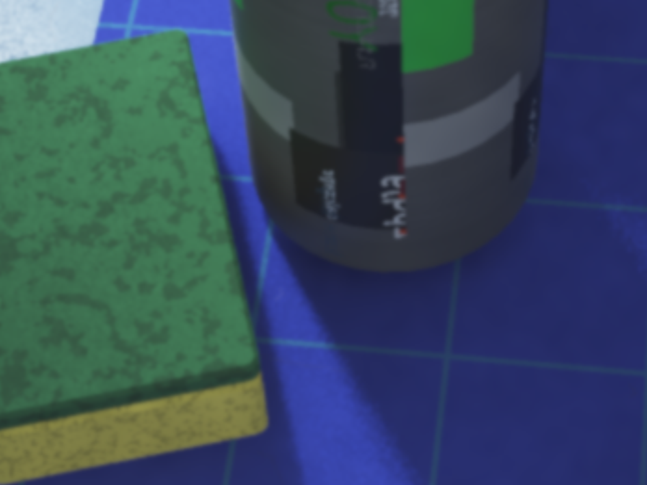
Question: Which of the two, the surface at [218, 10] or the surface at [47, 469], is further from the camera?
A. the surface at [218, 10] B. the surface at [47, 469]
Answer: A. the surface at [218, 10]

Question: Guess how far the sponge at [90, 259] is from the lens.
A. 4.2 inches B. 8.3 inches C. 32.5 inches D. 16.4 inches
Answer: D. 16.4 inches

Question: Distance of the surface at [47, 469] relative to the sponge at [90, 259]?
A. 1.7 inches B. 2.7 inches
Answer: A. 1.7 inches

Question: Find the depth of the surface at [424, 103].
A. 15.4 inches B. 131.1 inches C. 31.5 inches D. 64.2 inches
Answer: A. 15.4 inches

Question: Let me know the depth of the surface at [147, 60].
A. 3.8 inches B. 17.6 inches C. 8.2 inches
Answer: B. 17.6 inches

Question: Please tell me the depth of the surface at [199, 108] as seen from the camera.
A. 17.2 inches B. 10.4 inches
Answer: A. 17.2 inches

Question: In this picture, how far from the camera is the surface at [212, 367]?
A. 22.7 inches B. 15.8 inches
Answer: B. 15.8 inches

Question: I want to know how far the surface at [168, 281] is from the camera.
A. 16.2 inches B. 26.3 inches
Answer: A. 16.2 inches

